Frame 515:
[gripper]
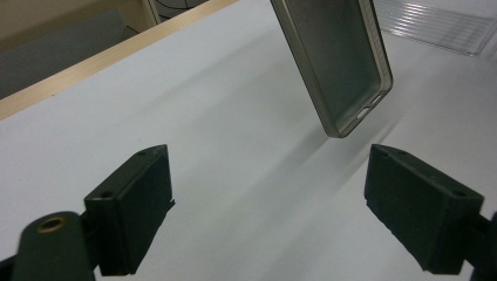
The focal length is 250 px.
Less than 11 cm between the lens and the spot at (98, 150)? nope
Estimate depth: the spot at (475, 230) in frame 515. The camera is separated from the spot at (475, 230) in frame 515 by 6.4 cm.
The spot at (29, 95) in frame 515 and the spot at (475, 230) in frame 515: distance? The spot at (475, 230) in frame 515 lies at a distance from the spot at (29, 95) in frame 515 of about 48.8 cm.
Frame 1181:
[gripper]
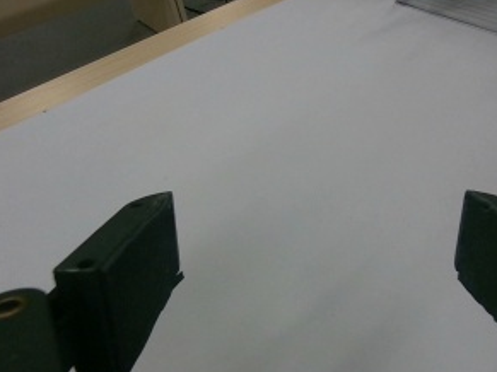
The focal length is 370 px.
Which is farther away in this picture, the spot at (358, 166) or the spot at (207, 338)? Of the spot at (358, 166) and the spot at (207, 338), the one farther from the camera is the spot at (358, 166).
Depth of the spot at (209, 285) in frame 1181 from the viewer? The distance between the lens and the spot at (209, 285) in frame 1181 is 20.7 cm.
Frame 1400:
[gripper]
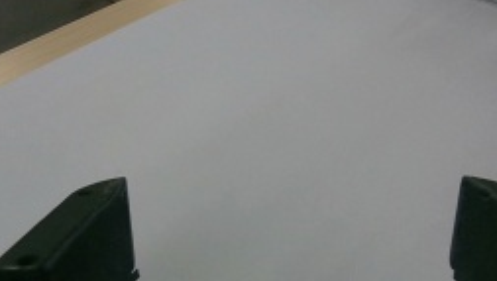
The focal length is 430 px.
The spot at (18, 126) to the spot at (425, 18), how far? The Euclidean distance from the spot at (18, 126) to the spot at (425, 18) measures 33.4 cm.
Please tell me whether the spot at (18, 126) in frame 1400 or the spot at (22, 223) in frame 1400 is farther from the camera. In terms of distance to the camera, between the spot at (18, 126) in frame 1400 and the spot at (22, 223) in frame 1400 the larger belongs to the spot at (18, 126) in frame 1400.
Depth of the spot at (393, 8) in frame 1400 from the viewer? The picture puts the spot at (393, 8) in frame 1400 at a depth of 38.1 cm.
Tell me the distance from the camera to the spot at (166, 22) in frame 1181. The camera sees the spot at (166, 22) in frame 1181 at a depth of 186.7 cm.
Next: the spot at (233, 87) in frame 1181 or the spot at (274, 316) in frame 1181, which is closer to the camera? Of the spot at (233, 87) in frame 1181 and the spot at (274, 316) in frame 1181, nearest the camera position is the spot at (274, 316) in frame 1181.
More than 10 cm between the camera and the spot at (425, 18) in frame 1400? yep
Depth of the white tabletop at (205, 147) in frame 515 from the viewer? The estimated depth of the white tabletop at (205, 147) in frame 515 from the camera is 24.1 cm.
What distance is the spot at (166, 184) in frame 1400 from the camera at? Looking through the camera, the spot at (166, 184) in frame 1400 is about 25.6 cm away.
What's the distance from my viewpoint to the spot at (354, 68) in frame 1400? From where the picture was taken, the spot at (354, 68) in frame 1400 is about 32.2 cm away.
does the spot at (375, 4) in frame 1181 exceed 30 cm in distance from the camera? yep
